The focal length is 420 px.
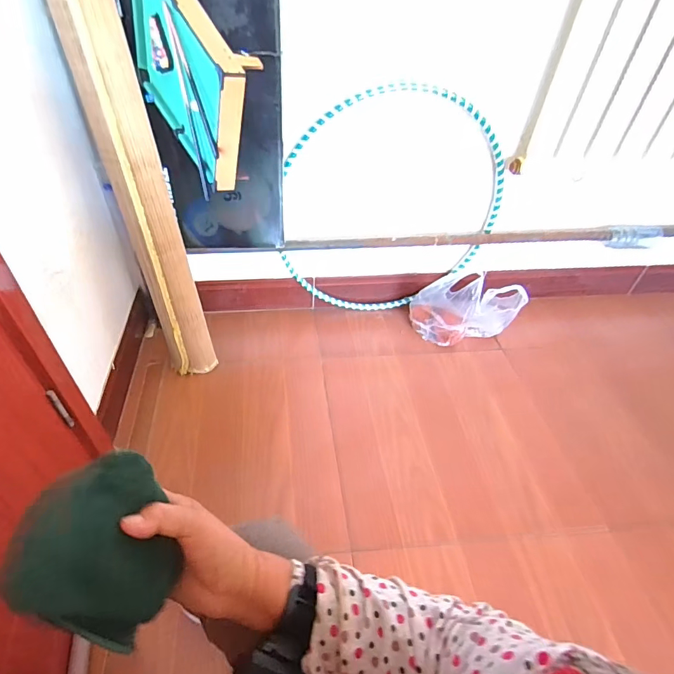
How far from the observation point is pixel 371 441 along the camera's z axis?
1.14 metres

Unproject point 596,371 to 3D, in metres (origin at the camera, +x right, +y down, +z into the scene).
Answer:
(0.862, 0.127, 1.473)

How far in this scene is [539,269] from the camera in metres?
1.63

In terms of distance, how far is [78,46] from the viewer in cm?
78.8

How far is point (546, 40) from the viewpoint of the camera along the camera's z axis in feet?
3.81

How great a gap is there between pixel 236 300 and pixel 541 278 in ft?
3.62

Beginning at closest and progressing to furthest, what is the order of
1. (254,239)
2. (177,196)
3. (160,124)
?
1. (160,124)
2. (177,196)
3. (254,239)

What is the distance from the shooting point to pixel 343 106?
3.771 ft

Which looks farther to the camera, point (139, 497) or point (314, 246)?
point (314, 246)

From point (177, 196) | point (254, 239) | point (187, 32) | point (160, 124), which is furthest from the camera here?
point (254, 239)

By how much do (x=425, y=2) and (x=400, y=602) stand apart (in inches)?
51.93

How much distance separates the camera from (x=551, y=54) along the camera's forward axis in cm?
117.4

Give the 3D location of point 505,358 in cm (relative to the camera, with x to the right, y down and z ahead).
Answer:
(57.6, 8.4, 149.7)

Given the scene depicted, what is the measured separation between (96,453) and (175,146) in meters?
0.75

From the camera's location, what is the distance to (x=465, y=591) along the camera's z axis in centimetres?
87.1

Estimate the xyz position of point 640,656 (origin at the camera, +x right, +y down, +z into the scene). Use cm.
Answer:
(60.3, 64.4, 83.3)

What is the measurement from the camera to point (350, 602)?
1.048 ft

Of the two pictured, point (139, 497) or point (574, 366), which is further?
point (574, 366)

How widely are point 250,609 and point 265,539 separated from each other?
0.370 feet

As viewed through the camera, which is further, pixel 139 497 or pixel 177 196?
pixel 177 196

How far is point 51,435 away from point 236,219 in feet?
2.37

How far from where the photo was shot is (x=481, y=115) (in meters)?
1.23

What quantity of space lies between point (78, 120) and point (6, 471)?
0.79 meters
